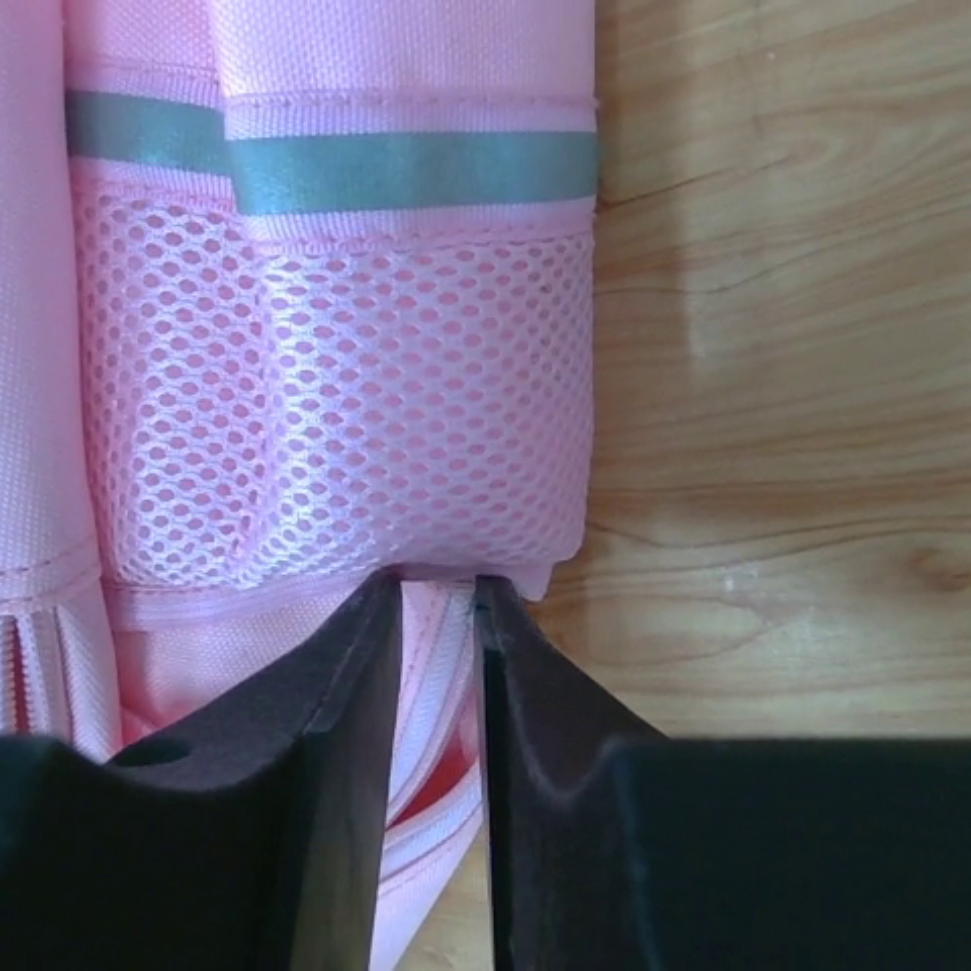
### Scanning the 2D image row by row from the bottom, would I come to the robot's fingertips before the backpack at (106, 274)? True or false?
true

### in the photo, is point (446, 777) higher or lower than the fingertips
lower

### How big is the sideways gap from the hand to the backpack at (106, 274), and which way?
4.9cm to the left

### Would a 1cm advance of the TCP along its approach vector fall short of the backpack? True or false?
true

